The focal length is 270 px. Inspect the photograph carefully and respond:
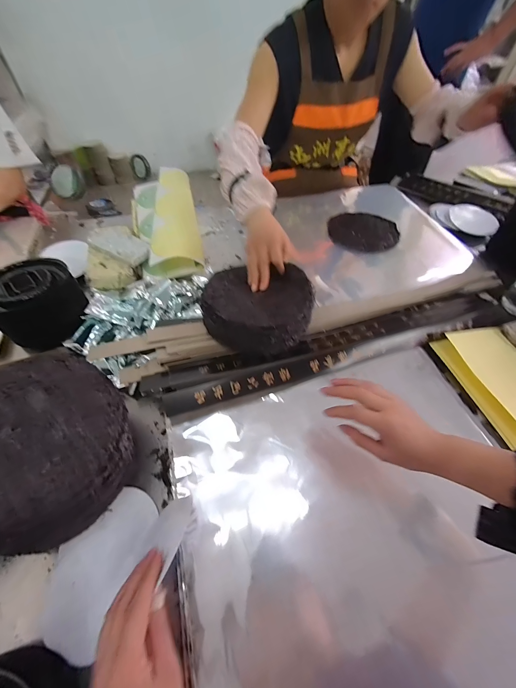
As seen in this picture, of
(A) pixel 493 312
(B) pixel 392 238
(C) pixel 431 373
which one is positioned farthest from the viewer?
(B) pixel 392 238

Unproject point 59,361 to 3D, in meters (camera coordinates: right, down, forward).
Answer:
(-0.277, 0.024, 0.378)

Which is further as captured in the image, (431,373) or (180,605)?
(431,373)

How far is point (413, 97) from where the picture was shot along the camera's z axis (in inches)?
30.82

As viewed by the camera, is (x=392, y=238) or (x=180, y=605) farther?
(x=392, y=238)

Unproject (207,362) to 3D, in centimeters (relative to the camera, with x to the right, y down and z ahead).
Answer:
(-9.1, 3.3, 48.5)

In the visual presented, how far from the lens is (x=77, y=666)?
299mm

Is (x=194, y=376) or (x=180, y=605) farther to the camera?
(x=194, y=376)

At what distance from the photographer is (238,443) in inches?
17.64

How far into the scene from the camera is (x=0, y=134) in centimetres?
71.1

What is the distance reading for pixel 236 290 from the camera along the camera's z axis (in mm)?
516

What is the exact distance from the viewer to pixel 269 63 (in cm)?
62.6

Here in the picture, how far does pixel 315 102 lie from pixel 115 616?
3.411ft

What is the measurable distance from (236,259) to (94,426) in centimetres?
53.6

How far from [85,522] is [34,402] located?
0.544 feet

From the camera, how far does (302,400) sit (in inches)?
19.52

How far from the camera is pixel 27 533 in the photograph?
0.287 meters

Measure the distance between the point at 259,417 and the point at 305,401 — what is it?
9.1 centimetres

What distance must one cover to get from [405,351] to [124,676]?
585 millimetres

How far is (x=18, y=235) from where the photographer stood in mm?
787

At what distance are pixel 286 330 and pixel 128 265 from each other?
408 millimetres

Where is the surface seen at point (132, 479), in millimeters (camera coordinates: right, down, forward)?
(-189, 205, 410)

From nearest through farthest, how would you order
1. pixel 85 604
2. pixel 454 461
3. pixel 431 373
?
pixel 454 461 < pixel 85 604 < pixel 431 373
